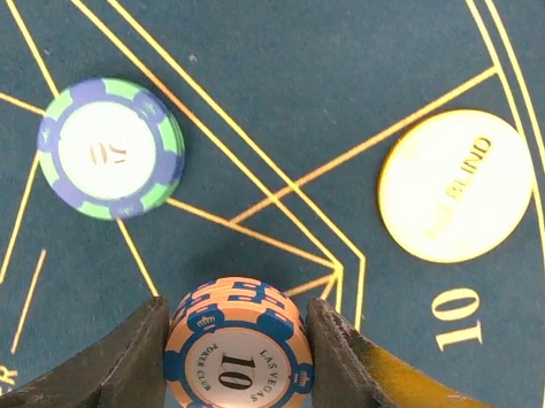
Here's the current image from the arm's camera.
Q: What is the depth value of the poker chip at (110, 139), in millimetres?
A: about 142mm
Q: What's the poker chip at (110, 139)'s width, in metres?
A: about 0.041m
